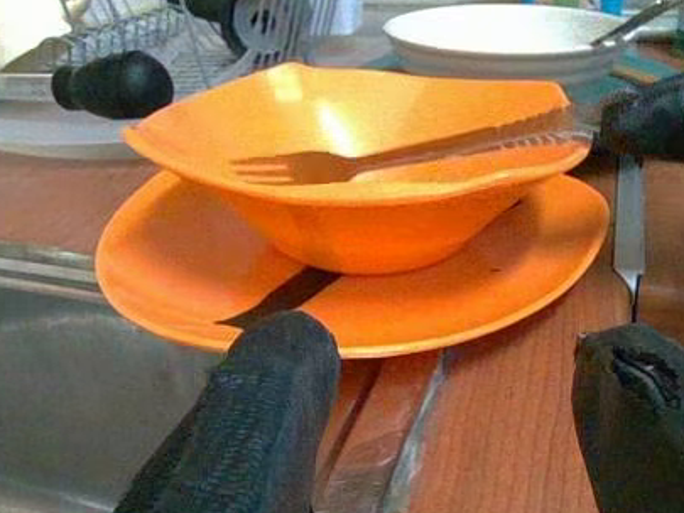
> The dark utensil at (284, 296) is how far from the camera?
roughly 27.1 centimeters
